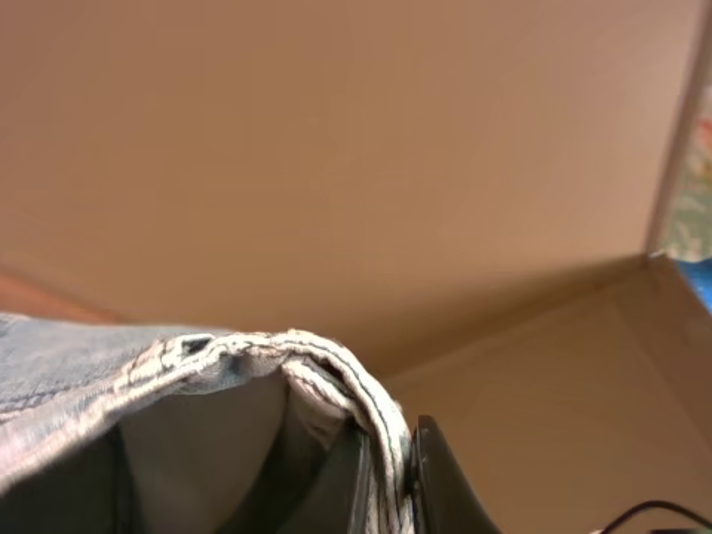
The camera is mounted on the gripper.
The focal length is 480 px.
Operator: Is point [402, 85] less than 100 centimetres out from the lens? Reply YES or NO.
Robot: YES
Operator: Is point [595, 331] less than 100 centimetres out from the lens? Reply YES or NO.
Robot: YES
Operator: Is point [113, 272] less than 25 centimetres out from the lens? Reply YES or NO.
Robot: NO
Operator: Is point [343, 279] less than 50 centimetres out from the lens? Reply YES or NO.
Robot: NO
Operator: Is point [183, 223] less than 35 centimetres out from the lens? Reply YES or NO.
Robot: NO
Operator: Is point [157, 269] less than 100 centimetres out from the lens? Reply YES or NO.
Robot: YES
